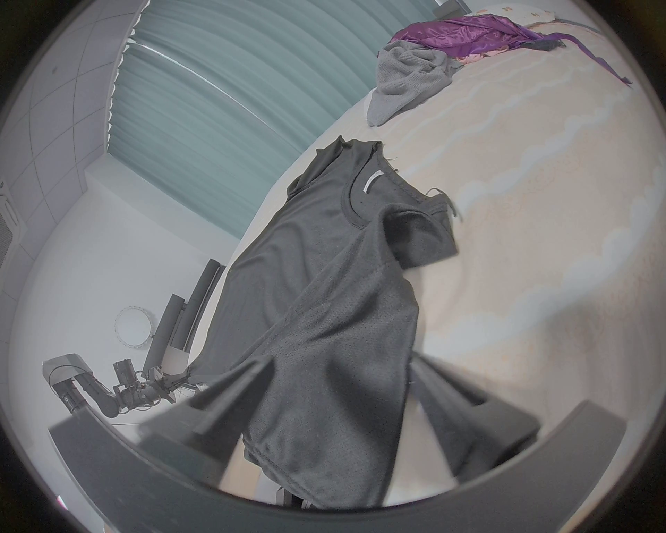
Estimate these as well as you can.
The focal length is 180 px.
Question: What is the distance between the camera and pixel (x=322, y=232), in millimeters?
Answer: 214 mm

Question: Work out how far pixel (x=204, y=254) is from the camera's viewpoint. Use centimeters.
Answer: 207.4 cm

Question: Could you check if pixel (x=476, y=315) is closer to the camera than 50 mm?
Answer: No

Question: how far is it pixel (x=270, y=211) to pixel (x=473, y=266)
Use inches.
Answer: 26.4 in

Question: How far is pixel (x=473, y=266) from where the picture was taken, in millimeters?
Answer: 80 mm

